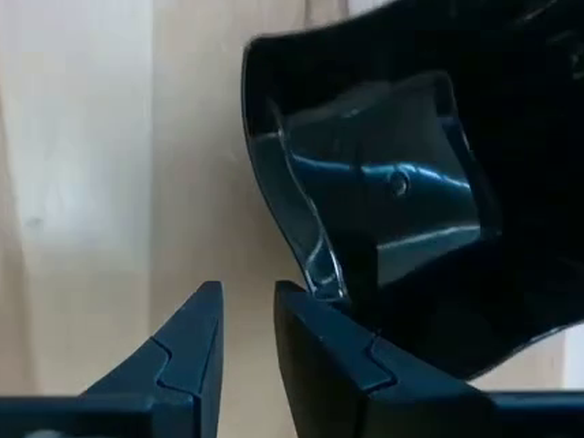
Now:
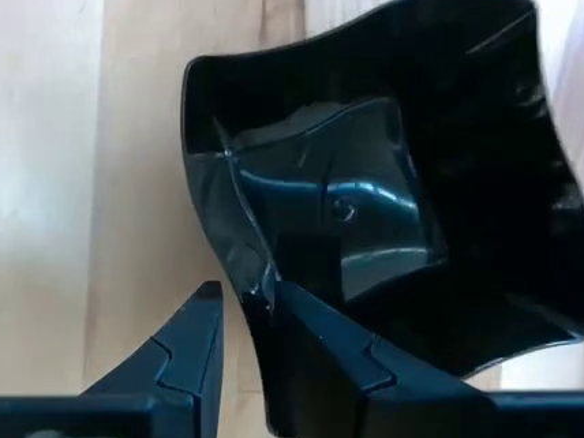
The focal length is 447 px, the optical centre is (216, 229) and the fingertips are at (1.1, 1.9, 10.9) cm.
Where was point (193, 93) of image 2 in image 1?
[252, 73]
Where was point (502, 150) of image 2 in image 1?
[562, 115]
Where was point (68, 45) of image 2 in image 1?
[123, 41]
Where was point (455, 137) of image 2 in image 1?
[510, 105]
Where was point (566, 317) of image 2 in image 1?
out of view
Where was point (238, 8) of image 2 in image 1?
out of view
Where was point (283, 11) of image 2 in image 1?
out of view
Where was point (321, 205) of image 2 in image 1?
[363, 188]
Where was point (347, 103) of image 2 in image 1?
[396, 80]
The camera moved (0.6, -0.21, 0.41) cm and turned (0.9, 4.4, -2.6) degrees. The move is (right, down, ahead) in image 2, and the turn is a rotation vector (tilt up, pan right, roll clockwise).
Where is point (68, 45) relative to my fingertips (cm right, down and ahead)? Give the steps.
Same point in image 1: (123, 41)
Lens distortion: small
Without the rotation = (123, 41) rotated by (-0.9, -4.4, 2.6) degrees = (96, 41)
Disparity in x = 96 − 68 = 28 px
Pixels from centre = 96 − 216 = -120 px
Depth = (focal length × move right − pixels from centre × move ahead) / disparity = (447 × 0.6 − (-120) × 0.41) / 28 = (268.2 − (-49.2)) / 28 = 317.4 / 28 = 11.3 cm
Right of the camera = (x − centre x) × depth / focal length = (68 − 216) × 11.3 / 447 = -3.7 cm
Down from the camera = (y − centre y) × depth / focal length = (45 − 229) × 11.3 / 447 = -4.7 cm
Offset = (right, down, depth) − fingertips = (-3.7, -4.7, 11.3) − (1.1, 1.9, 10.9) = (-4.8, -6.6, 0.4) cm
Between the fingers? no
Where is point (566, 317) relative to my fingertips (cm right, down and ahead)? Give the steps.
Same point in image 1: out of view, so can't triangulate
Depth by eye ≈ 10.4 cm
Right of the camera ≈ 8.3 cm
Down from the camera ≈ 2.1 cm
Offset = (right, down, depth) − fingertips = (8.3, 2.1, 10.4) − (1.1, 1.9, 10.9) = (7.2, 0.2, -0.5) cm
Between the fingers? no
